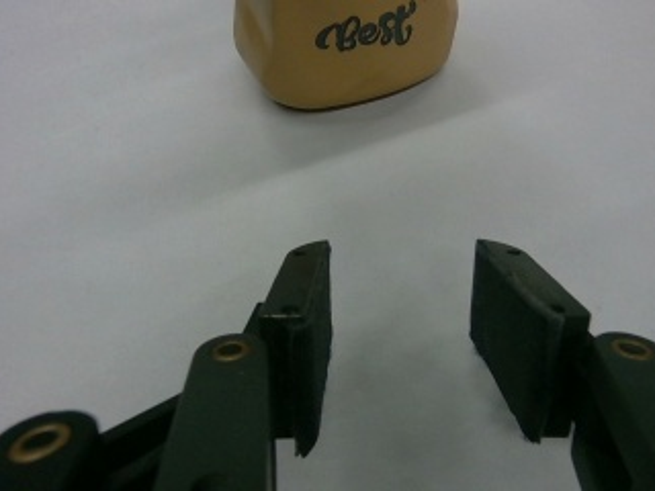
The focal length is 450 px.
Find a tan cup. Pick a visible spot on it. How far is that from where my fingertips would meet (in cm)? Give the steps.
Where the fingertips would meet: at (403, 275), depth ≈ 11.4 cm
Tan cup: at (334, 54), depth ≈ 14.7 cm
Forward = object depth - fingertip depth = 14.7 - 11.4 = 3.3 cm
Right of the fingertips ≈ -2.0 cm
Down from the fingertips ≈ -7.1 cm
Total distance = √(forward² + right² + down²) = √(3.3² + (-2.0)² + (-7.1)²) = 8.1 cm
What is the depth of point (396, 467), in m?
0.107
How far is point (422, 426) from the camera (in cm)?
11.1
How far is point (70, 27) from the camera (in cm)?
21.9
